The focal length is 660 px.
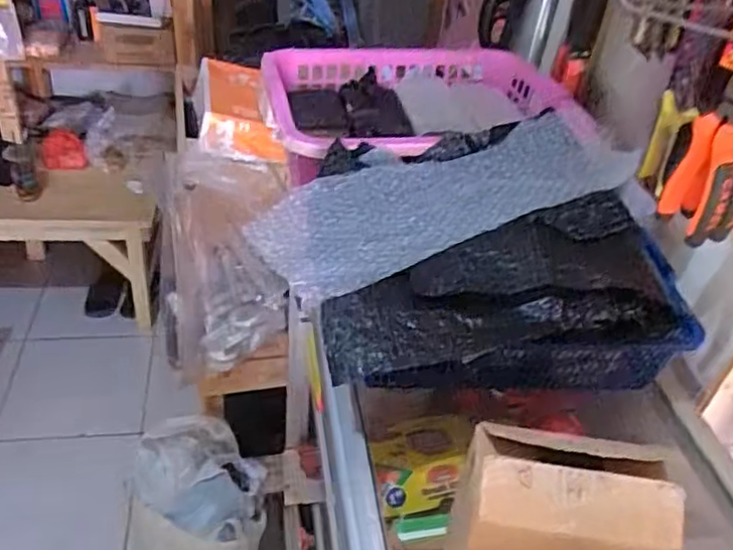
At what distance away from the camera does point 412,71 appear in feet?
3.380

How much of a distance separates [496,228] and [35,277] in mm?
2217

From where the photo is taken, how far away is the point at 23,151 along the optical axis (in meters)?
2.029

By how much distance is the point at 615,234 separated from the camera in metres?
0.643

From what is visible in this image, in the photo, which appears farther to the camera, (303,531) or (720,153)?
(303,531)

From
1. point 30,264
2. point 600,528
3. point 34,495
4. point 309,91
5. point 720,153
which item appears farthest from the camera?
point 30,264

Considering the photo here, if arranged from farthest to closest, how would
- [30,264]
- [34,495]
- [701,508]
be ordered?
[30,264]
[34,495]
[701,508]

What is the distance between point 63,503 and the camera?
1.842m

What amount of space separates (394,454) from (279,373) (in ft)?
2.365

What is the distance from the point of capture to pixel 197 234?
1101 mm

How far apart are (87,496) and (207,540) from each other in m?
0.742

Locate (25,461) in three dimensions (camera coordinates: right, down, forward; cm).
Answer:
(-95.9, 52.6, 182.9)

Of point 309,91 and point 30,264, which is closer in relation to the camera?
point 309,91

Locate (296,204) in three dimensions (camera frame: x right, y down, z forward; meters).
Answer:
(-0.070, -0.070, 0.661)

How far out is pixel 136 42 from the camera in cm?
201.1

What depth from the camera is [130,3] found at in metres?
2.163

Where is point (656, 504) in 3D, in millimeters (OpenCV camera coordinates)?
(182, 144, 425)

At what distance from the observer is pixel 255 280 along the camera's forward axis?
3.863 feet

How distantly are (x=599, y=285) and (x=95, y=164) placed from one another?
1986 mm

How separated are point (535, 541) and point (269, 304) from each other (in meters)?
0.774

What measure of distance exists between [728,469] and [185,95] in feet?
3.524

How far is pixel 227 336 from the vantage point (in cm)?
118.7

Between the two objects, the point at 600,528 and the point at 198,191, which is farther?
the point at 198,191
